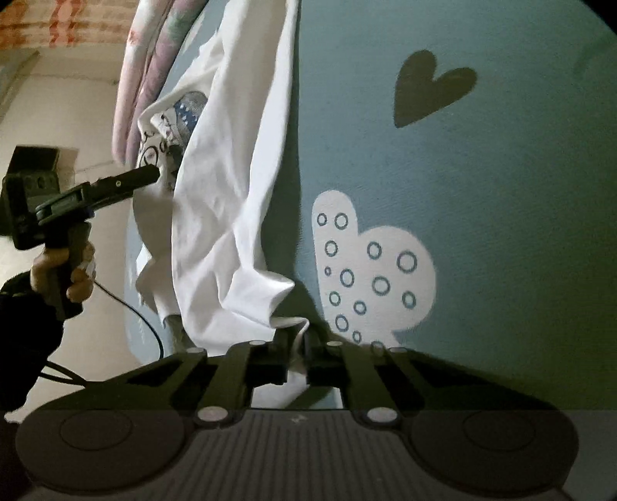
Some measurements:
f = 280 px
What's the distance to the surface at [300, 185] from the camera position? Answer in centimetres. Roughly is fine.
15
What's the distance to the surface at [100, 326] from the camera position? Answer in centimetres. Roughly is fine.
161
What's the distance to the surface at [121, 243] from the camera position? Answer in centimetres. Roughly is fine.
183
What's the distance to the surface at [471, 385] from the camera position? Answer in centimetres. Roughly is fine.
6
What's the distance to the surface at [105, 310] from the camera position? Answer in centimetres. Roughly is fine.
165
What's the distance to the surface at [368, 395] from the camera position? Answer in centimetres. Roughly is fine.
7
